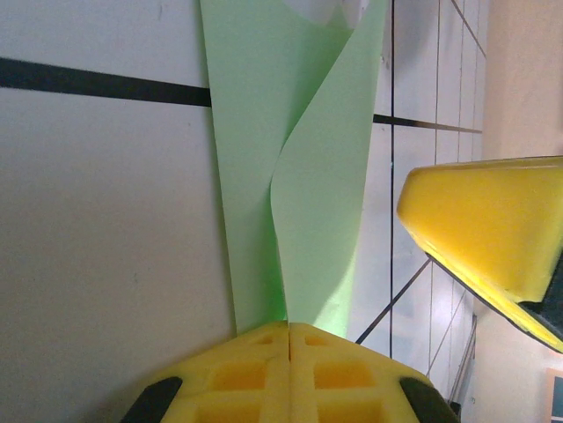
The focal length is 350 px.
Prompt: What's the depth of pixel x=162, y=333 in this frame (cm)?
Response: About 7.2 cm.

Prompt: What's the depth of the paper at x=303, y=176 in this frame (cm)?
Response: About 10.9 cm.

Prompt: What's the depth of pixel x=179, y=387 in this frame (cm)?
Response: About 6.1 cm.

